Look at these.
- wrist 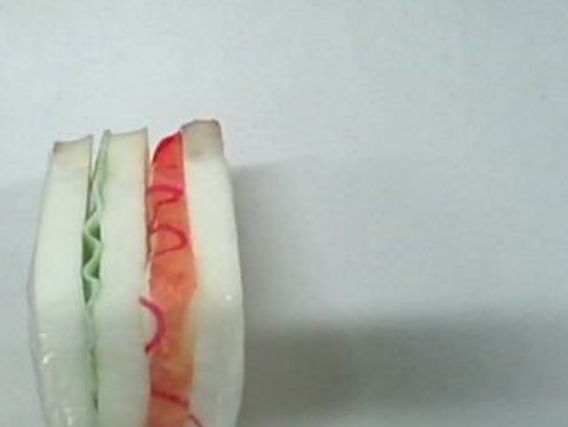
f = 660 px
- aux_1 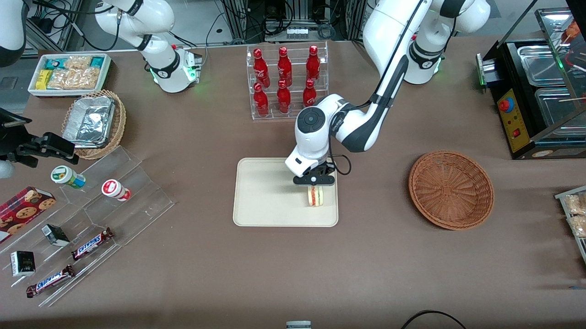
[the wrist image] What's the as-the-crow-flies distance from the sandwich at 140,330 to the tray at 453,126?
146mm

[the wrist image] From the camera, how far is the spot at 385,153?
231mm

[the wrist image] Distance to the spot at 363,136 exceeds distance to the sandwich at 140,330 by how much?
107mm

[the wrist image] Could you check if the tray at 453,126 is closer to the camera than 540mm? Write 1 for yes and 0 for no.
1

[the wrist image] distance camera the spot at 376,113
231mm

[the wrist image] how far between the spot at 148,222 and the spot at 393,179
113mm

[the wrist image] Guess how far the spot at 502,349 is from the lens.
234mm

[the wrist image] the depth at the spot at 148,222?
139mm

